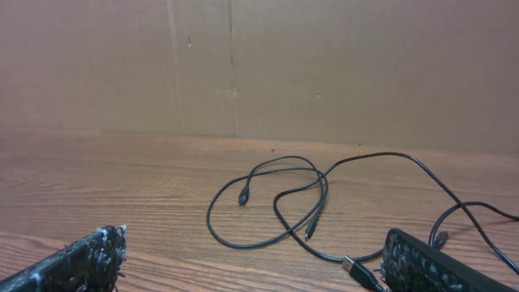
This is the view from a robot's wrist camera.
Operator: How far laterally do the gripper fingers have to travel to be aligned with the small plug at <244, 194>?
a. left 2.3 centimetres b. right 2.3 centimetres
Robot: a. left 2.3 centimetres
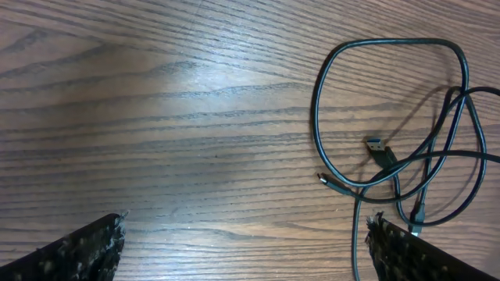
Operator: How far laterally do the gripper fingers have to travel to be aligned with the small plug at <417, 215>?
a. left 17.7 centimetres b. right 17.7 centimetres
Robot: b. right 17.7 centimetres
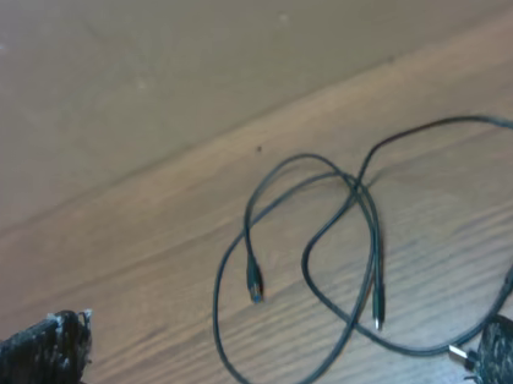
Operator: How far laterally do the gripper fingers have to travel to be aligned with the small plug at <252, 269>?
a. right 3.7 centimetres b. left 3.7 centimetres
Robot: b. left 3.7 centimetres
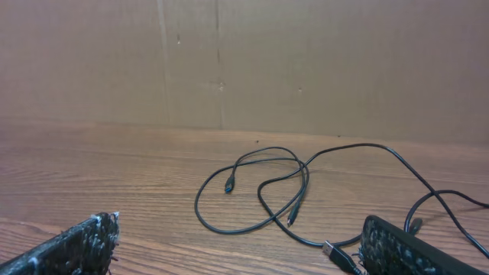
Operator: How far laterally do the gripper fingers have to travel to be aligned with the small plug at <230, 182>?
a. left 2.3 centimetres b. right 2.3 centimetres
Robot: a. left 2.3 centimetres
